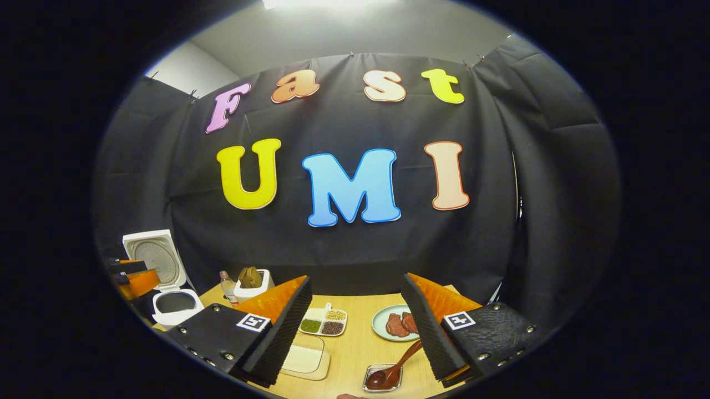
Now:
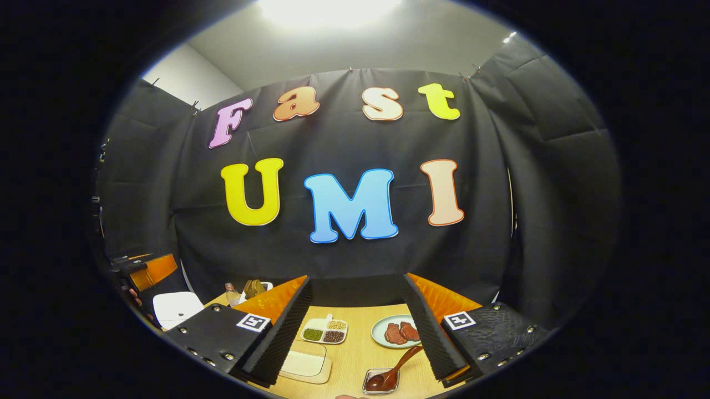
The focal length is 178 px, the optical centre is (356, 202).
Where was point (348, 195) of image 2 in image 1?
[348, 176]
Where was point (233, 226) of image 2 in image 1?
[229, 210]
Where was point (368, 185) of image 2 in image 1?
[369, 166]
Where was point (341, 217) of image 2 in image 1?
[341, 199]
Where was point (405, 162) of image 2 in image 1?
[408, 143]
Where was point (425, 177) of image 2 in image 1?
[429, 158]
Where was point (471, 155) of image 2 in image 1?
[476, 139]
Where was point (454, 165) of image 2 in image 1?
[458, 148]
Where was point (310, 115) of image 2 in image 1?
[310, 96]
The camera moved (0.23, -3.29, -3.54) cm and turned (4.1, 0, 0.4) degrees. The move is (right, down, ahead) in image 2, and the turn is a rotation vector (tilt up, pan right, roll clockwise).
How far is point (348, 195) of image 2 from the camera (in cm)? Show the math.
In image 1: (348, 176)
Lens distortion: small
Without the rotation = (348, 176) rotated by (-4.1, 0, -0.4) degrees = (348, 189)
Shift in y = 189 - 195 = -6 px, too small to triangulate
Estimated depth: about 71.6 cm
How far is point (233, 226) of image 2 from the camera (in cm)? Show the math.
In image 1: (229, 210)
Lens distortion: too large to triangulate
Estimated depth: about 68.5 cm
